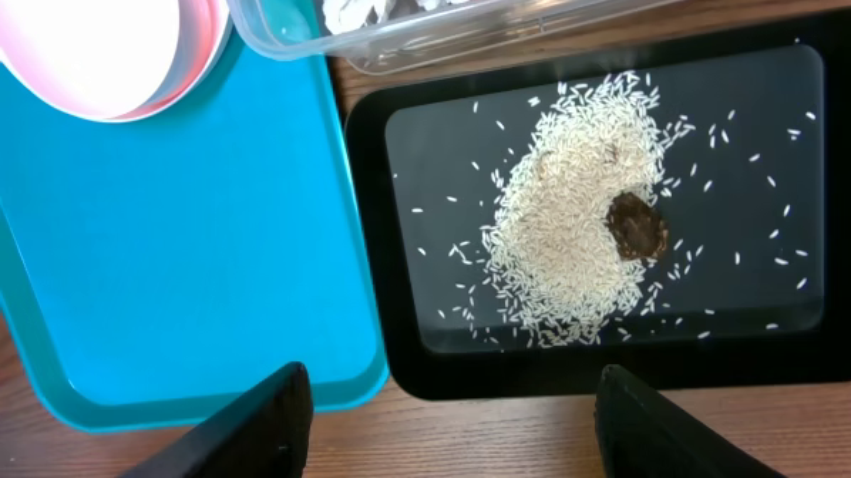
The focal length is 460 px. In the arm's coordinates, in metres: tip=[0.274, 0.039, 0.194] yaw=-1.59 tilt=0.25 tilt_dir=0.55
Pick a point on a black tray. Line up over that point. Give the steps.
Black tray: at (833, 342)
Where the gripper would land: (497, 208)
Offset right in the picture ≈ 0.194 m
Offset up in the picture ≈ -0.068 m
Picture right, in the arm's axes = (cos(yaw), sin(yaw)) = (cos(-1.59), sin(-1.59)) = (-0.019, -1.000)
Picture up, in the arm's axes = (-sin(yaw), cos(yaw)) = (1.000, -0.019)
Move = offset right · picture right + offset up · picture up = 0.194 · (-0.019, -1.000) + (-0.068) · (1.000, -0.019) = (-0.072, -0.193) m
New position = tip + move = (0.274, 0.039) + (-0.072, -0.193) = (0.202, -0.154) m
Distance to move = √((-0.072)² + (-0.193)²) = 0.206 m
Lined up before moving (within 0.02 m)? 0.206 ≥ 0.02, so no
